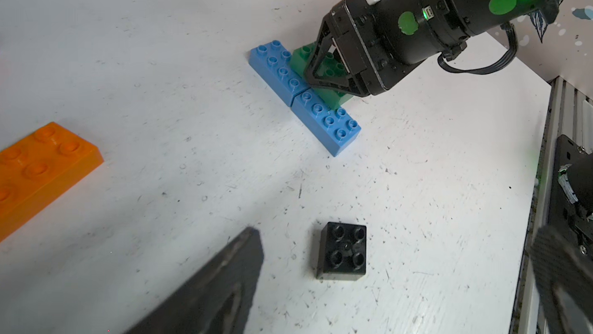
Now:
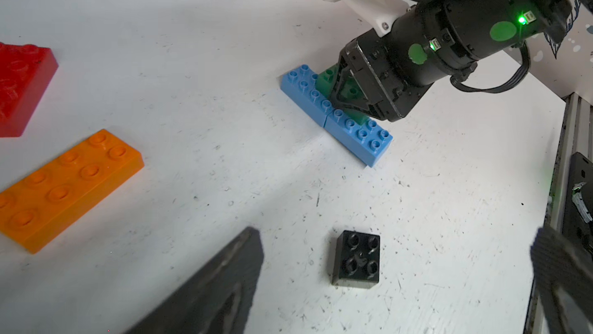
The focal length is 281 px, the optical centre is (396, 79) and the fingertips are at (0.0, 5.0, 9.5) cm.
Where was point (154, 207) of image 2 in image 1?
[116, 206]
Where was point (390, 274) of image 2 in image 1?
[378, 264]
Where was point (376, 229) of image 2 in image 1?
[363, 219]
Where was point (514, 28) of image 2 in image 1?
[514, 1]
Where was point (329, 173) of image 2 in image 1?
[312, 163]
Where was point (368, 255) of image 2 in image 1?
[354, 247]
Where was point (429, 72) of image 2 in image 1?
[417, 47]
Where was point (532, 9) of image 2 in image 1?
out of view
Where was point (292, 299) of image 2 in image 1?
[273, 295]
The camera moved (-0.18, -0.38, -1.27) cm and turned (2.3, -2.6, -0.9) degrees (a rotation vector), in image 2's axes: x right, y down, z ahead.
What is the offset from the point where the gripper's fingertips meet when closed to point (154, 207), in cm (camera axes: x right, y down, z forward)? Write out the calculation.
In image 1: (116, 206)
Lens distortion: small
Without the rotation = (116, 206) rotated by (-2.3, 2.6, 0.9) degrees = (134, 210)
Disparity in x = 134 - 154 = -20 px
Pixels from centre = 134 - 396 = -262 px
Depth = (focal length · move right - pixels from centre · move ahead) / disparity = (281 · (-0.18) - (-262) · (-1.27)) / (-20) = (-50.58 - 332.74) / (-20) = -383.32 / (-20) = 19.2 cm
Right of the camera ≈ -16.6 cm
Down from the camera ≈ 8.2 cm
Offset = (right, down, depth) - fingertips = (-16.6, 8.2, 19.2) - (0.0, 5.0, 9.5) = (-16.6, 3.2, 9.7) cm
Between the fingers? no
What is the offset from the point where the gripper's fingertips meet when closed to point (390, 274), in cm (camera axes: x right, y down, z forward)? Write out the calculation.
In image 1: (378, 264)
Lens distortion: small
Without the rotation = (378, 264) rotated by (-2.3, 2.6, 0.9) degrees = (387, 280)
Disparity in y = 280 - 274 = 6 px, too small to triangulate
Depth by eye ≈ 23.6 cm
Right of the camera ≈ -0.5 cm
Down from the camera ≈ 15.3 cm
Offset = (right, down, depth) - fingertips = (-0.5, 15.3, 23.6) - (0.0, 5.0, 9.5) = (-0.5, 10.3, 14.1) cm
Between the fingers? no
